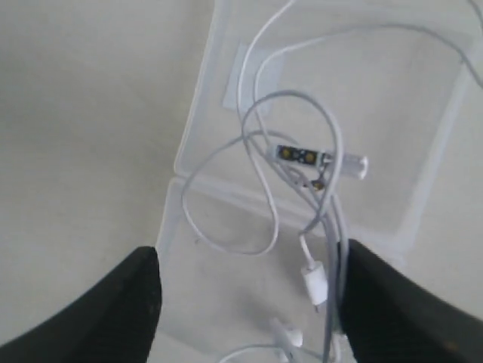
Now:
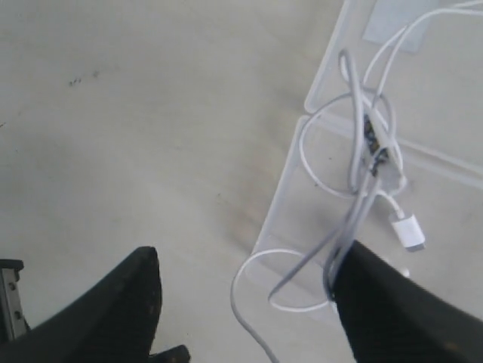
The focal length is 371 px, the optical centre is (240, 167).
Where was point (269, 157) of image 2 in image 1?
[150, 218]
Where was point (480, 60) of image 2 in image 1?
[319, 121]
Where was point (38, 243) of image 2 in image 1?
out of view
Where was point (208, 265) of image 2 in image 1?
hidden
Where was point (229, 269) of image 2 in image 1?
hidden
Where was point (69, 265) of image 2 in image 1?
out of view
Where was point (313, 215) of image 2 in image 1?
[197, 274]
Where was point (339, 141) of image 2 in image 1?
[213, 198]
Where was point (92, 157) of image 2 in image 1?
out of view
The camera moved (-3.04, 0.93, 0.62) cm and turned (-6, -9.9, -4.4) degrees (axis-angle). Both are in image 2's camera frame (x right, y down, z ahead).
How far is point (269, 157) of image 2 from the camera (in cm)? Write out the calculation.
Same point in image 1: (150, 218)
Lens distortion: small
Corrected for the turn = (150, 218) rotated by (6, 9.9, 4.4) degrees = (214, 174)
Parallax in x = 214 - 269 = -55 px
Pixels from centre = 214 - 240 = -26 px
Depth = (focal length * move right - pixels from centre * move ahead) / parallax = (371 * (-3.04) - (-26) * 0.62) / (-55) = (-1127.84 - (-16.12)) / (-55) = -1111.72 / (-55) = 20.2 cm
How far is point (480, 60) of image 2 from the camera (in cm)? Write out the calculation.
Same point in image 1: (319, 121)
Lens distortion: small
Corrected for the turn = (319, 121) rotated by (6, 9.9, 4.4) degrees = (397, 86)
Parallax in x = 397 - 480 = -83 px
Pixels from centre = 397 - 240 = 157 px
Depth = (focal length * move right - pixels from centre * move ahead) / parallax = (371 * (-3.04) - 157 * 0.62) / (-83) = (-1127.84 - 97.34) / (-83) = -1225.18 / (-83) = 14.8 cm
